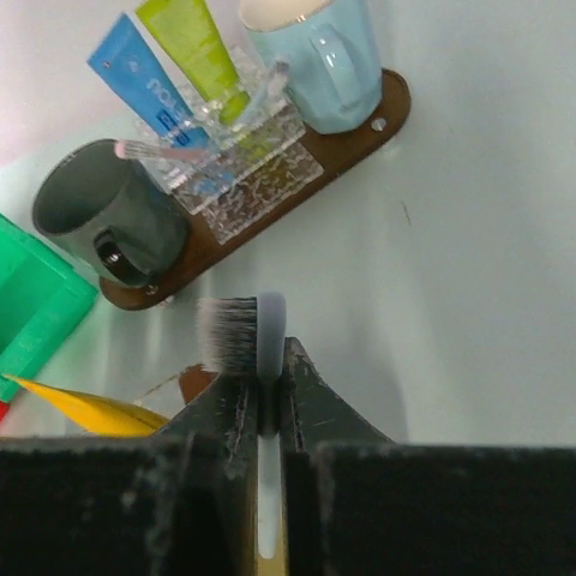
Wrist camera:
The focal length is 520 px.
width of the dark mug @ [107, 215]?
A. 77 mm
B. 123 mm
A. 77 mm
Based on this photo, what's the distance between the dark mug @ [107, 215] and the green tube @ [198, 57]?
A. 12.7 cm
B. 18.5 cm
A. 12.7 cm
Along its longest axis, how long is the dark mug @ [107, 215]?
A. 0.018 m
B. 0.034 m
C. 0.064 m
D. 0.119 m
D. 0.119 m
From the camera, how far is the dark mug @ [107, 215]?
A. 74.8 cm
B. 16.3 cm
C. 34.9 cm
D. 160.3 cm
C. 34.9 cm
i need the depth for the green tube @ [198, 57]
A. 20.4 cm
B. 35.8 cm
B. 35.8 cm
